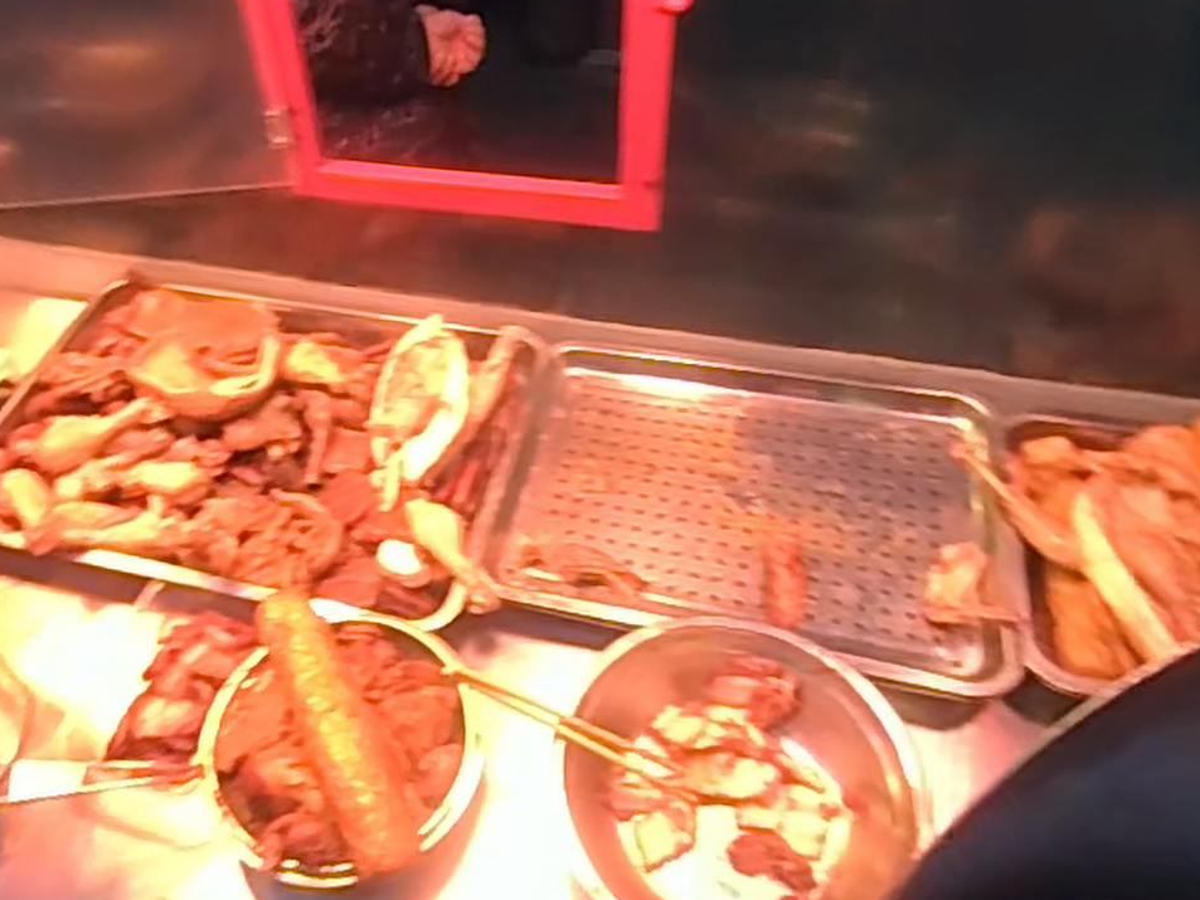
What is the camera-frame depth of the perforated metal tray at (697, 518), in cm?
81.3
